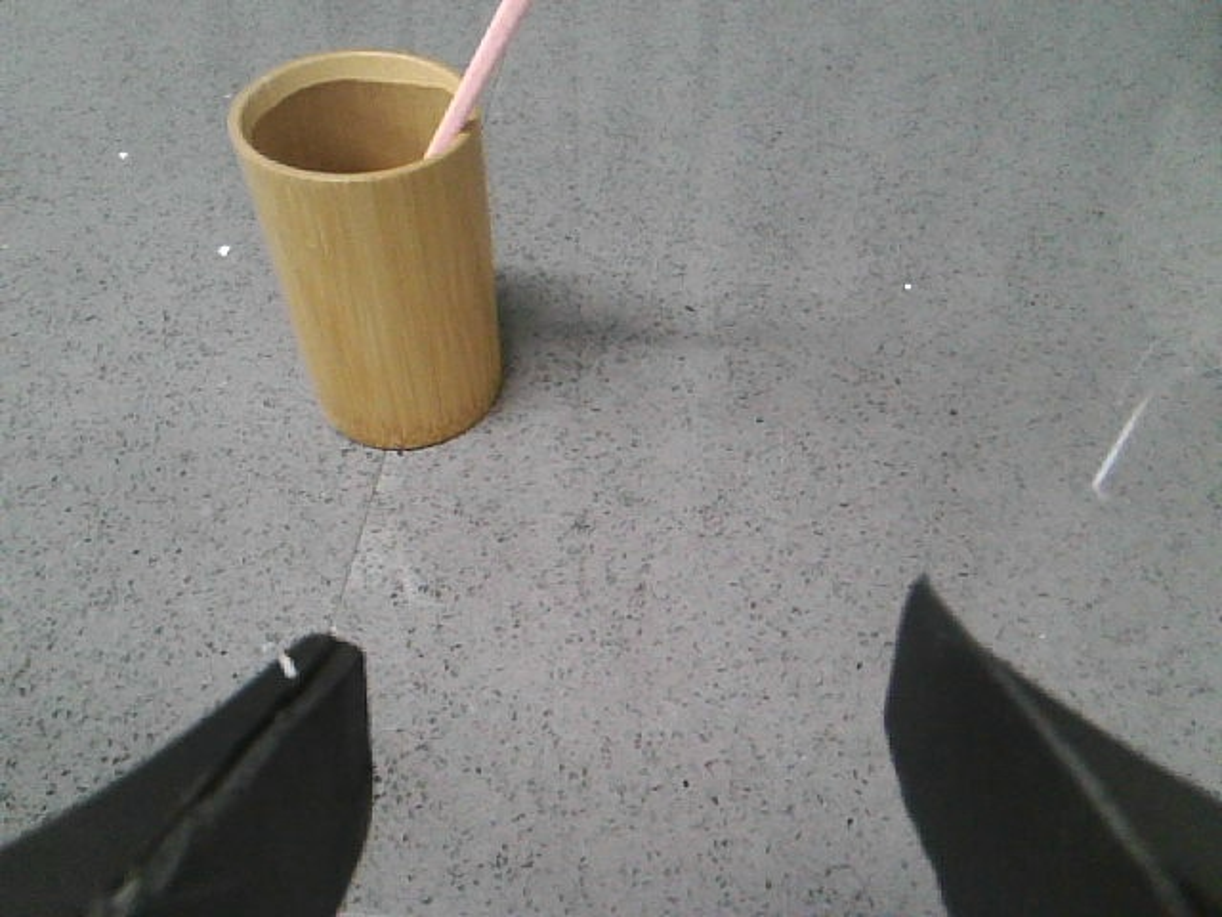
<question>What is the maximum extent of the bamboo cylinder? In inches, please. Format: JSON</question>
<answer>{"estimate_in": 5.9}</answer>
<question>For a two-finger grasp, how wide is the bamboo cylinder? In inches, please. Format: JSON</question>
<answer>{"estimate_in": 3.1}</answer>
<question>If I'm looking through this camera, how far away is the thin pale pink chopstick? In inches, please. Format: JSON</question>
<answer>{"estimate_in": 11.9}</answer>
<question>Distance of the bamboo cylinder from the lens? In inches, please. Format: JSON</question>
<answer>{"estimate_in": 12.1}</answer>
